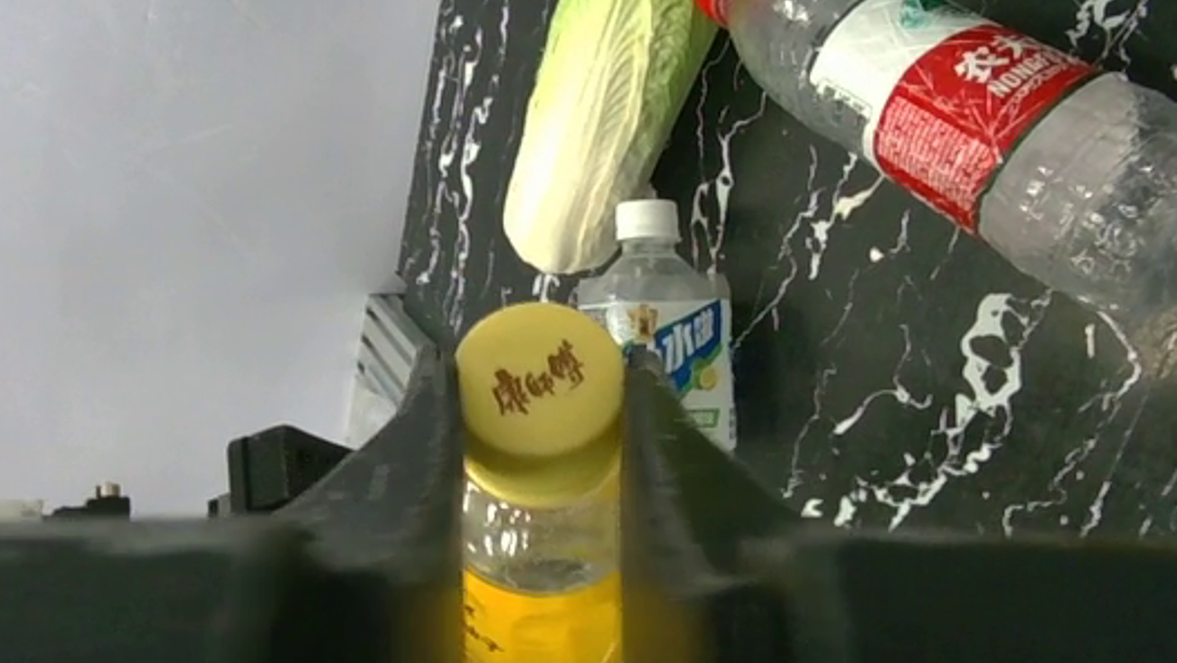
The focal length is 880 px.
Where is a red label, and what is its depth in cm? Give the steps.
Position in the image: (976, 90)
Opposite edges: (910, 190), (1023, 39)
Span in pixels = √((1023 - 910)² + (190 - 39)²) = 189 px
True span ≈ 5.6 cm
Depth = focal length · true span / span in pixels = 880 · 5.6 / 189 = 26.1 cm
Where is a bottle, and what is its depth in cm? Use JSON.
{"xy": [1102, 187], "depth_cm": 23.3}
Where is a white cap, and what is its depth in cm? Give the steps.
Position in the image: (643, 220)
Opposite edges: (616, 220), (676, 220)
Span in pixels = 676 - 616 = 60 px
True span ≈ 2.9 cm
Depth = focal length · true span / span in pixels = 880 · 2.9 / 60 = 42.5 cm
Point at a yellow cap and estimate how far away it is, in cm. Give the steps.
Position in the image: (540, 370)
Opposite edges: (540, 303), (540, 505)
Span in pixels = 505 - 303 = 202 px
True span ≈ 3.0 cm
Depth = focal length · true span / span in pixels = 880 · 3.0 / 202 = 13.1 cm
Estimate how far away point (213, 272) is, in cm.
75.8
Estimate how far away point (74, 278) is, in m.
0.70
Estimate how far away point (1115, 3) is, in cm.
28.5
